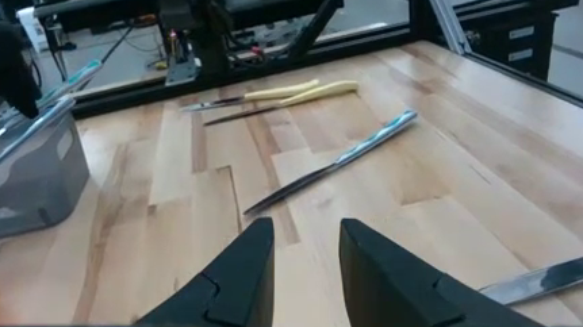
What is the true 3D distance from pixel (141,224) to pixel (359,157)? 22.3 cm
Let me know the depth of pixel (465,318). 6.1 cm
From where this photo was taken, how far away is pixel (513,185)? 36.8 cm
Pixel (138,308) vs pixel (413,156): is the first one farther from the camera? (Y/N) N
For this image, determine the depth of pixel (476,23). 77.5 cm
